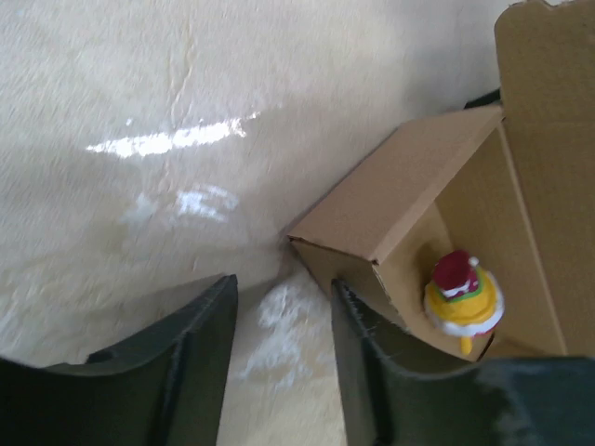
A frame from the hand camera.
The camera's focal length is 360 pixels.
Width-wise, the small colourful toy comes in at 42 mm.
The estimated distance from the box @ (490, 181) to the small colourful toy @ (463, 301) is 60 mm.
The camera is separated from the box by 167 mm.
